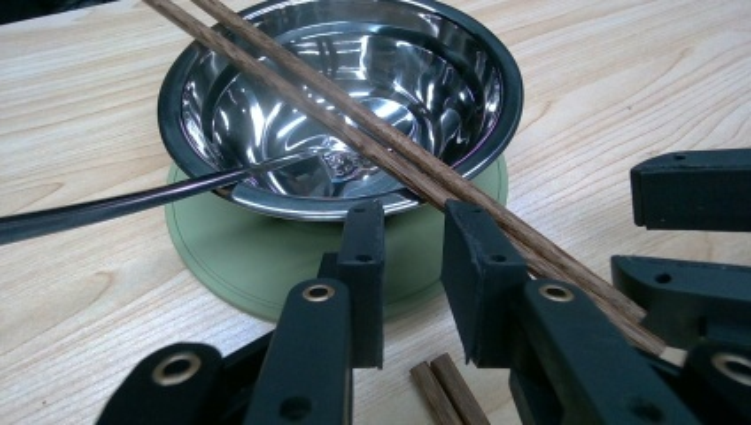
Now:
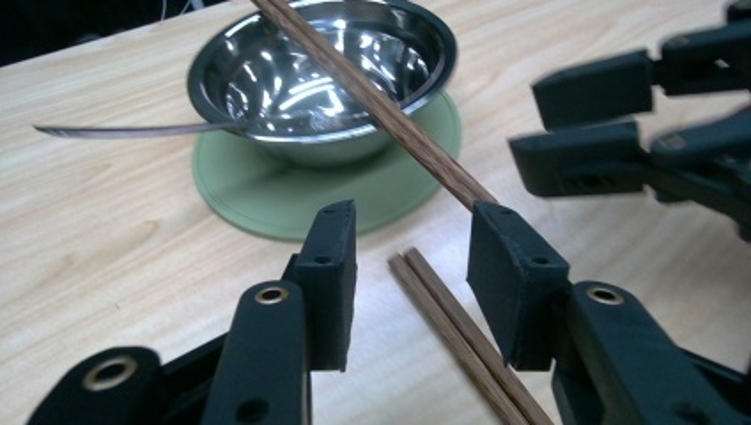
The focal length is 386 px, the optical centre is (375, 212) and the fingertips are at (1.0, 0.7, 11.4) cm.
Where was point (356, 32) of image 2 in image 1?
[385, 42]
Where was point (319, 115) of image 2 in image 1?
[331, 153]
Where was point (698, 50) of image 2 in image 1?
out of view
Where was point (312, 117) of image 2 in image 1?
[322, 156]
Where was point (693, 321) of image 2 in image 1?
out of view
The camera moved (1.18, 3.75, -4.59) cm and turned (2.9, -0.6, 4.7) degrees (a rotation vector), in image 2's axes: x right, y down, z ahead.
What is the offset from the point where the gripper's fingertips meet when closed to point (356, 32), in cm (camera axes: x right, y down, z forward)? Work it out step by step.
Same point in image 1: (385, 42)
Lens distortion: small
Without the rotation = (385, 42) rotated by (-2.9, 0.6, -4.7) degrees = (376, 64)
Shift in y = 64 - 32 = 32 px
Pixels from centre = 64 - 212 = -148 px
Depth = (focal length * move down - pixels from centre * move ahead) / shift = (386 * 3.75 - (-148) * (-4.59)) / 32 = (1447.5 - 679.32) / 32 = 768.18 / 32 = 24.0 cm
Right of the camera = (x - centre x) * depth / focal length = (356 - 375) * 24.0 / 386 = -1.2 cm
Down from the camera = (y - centre y) * depth / focal length = (32 - 212) * 24.0 / 386 = -11.2 cm
From the fingertips = (right, down, depth) - fingertips = (-1.2, -11.2, 24.0) - (1.0, 0.7, 11.4) = (-2.2, -11.9, 12.6) cm
Would the fingertips close on that exact spot? no
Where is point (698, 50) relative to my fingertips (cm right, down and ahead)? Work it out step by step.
Same point in image 1: out of view, so can't triangulate
Estimated depth: about 12.9 cm
Right of the camera = (x - centre x) * depth / focal length = (698 - 375) * 12.9 / 386 = 10.8 cm
Down from the camera = (y - centre y) * depth / focal length = (50 - 212) * 12.9 / 386 = -5.4 cm
From the fingertips = (right, down, depth) - fingertips = (10.8, -5.4, 12.9) - (1.0, 0.7, 11.4) = (9.8, -6.1, 1.5) cm
Would the fingertips close on that exact spot? no
